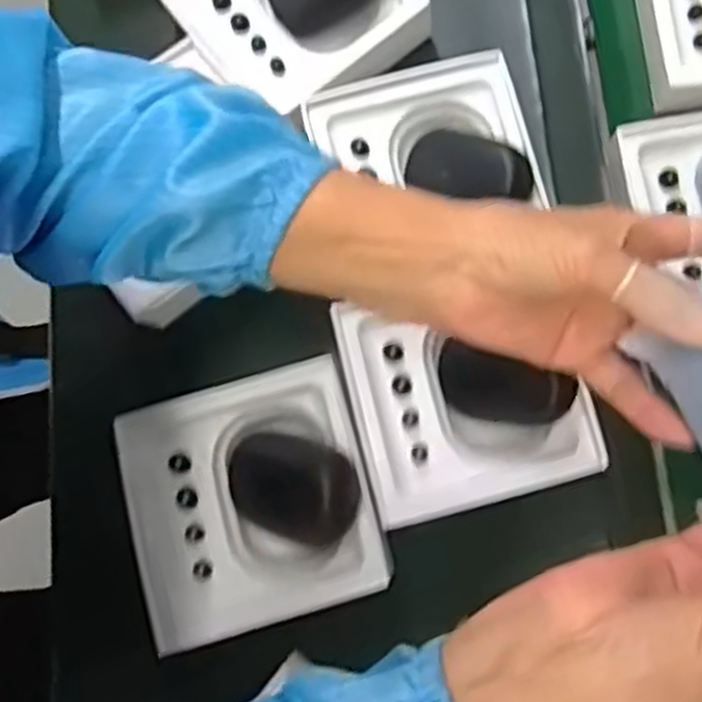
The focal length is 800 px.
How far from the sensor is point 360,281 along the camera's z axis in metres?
0.334

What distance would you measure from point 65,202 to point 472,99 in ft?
0.922

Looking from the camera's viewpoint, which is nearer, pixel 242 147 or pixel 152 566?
pixel 242 147

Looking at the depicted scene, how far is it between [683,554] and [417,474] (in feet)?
0.604

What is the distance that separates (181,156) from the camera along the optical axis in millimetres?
316

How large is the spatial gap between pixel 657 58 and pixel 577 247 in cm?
26.8

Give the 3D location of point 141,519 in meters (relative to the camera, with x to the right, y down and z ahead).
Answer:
(-0.119, 0.094, 0.497)

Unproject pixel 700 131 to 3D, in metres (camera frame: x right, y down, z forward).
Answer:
(0.227, -0.143, 0.482)

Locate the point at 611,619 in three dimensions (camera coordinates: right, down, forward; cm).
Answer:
(9.4, 9.4, 29.0)

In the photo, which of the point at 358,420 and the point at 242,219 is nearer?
the point at 242,219

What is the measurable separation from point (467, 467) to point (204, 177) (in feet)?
0.812

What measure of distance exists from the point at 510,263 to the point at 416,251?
1.53 inches

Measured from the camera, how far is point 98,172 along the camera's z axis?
32.3 cm

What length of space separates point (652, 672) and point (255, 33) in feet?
1.448

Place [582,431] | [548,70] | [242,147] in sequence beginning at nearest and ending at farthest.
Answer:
[242,147], [582,431], [548,70]

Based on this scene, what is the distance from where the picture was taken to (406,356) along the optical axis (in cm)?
49.0

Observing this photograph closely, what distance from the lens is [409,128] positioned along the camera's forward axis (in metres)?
0.516

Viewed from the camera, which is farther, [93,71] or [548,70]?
[548,70]

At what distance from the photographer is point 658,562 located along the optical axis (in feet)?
1.073

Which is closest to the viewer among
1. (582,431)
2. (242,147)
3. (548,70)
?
(242,147)

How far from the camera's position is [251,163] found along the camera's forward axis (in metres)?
0.321

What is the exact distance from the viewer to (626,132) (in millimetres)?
482

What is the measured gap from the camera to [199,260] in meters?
0.339
